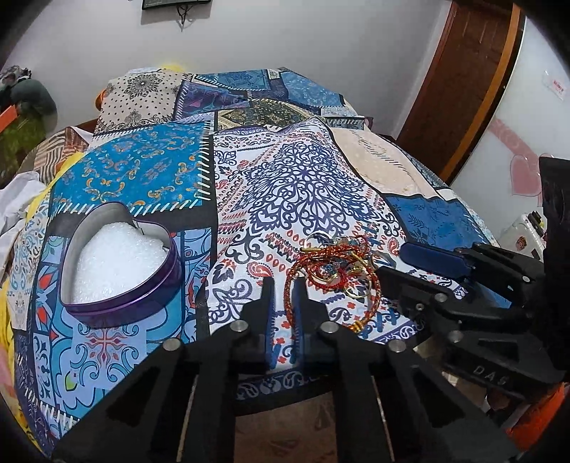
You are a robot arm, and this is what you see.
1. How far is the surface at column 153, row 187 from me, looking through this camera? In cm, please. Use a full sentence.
The estimated depth of the surface at column 153, row 187 from the camera is 20.4 centimetres.
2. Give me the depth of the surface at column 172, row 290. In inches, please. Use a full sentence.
The distance from the camera to the surface at column 172, row 290 is 5.3 inches.
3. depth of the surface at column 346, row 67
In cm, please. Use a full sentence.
The surface at column 346, row 67 is at a depth of 127.4 centimetres.
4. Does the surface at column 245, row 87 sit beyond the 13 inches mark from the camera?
Yes
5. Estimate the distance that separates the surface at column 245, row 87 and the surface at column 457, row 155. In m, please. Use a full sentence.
Measured in 3D, the distance from the surface at column 245, row 87 to the surface at column 457, row 155 is 1.111 metres.
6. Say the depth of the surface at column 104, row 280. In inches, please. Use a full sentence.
The estimated depth of the surface at column 104, row 280 from the camera is 4.3 inches.
